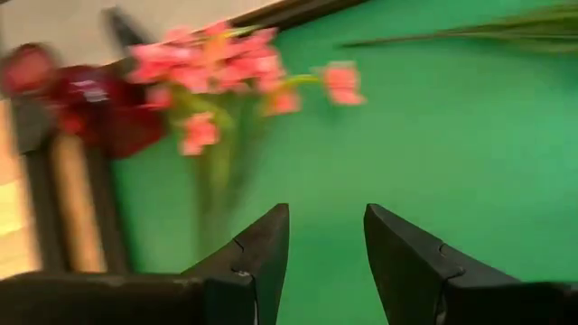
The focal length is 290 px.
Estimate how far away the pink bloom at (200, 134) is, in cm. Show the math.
Real size ~ 3.6 cm
Edge pixels: (200, 113), (200, 153)
Size in the image = 153 - 113 = 40 px
Depth = focal length * real size / size in the image = 290 * 3.6 / 40 = 26.1 cm
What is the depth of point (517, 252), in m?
0.23
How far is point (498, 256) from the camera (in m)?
0.23
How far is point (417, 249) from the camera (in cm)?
6.9
